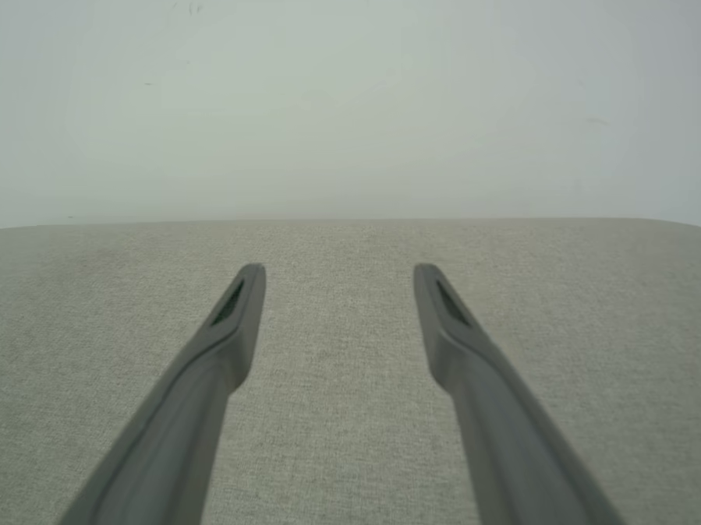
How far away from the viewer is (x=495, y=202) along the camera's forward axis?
0.61 metres

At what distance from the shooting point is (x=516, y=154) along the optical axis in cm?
56.8

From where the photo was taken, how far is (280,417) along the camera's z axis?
0.24 meters

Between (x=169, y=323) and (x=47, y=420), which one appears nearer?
(x=47, y=420)

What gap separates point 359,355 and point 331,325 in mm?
39

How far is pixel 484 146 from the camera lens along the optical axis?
0.57m

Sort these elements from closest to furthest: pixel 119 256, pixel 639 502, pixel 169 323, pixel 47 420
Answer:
1. pixel 639 502
2. pixel 47 420
3. pixel 169 323
4. pixel 119 256

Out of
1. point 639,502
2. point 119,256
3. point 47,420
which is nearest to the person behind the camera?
point 639,502

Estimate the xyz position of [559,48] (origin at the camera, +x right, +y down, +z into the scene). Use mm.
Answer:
(270, -277, 490)

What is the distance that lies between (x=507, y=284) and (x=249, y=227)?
0.30m

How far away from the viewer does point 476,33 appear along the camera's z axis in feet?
1.61

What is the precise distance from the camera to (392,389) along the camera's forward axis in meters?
0.25

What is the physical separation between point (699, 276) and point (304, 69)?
51.1 centimetres

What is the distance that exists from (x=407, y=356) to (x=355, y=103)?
0.41 metres

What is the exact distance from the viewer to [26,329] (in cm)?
32.3

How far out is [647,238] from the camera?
40.0 centimetres

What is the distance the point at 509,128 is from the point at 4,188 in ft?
3.03

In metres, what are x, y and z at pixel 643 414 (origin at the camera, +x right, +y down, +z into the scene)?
(0.177, 0.092, 0.233)

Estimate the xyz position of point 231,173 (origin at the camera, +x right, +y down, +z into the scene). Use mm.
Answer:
(-201, -151, 633)

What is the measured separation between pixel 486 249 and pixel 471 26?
30.7 centimetres

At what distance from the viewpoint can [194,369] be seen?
73 mm

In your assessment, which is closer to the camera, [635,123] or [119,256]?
[119,256]
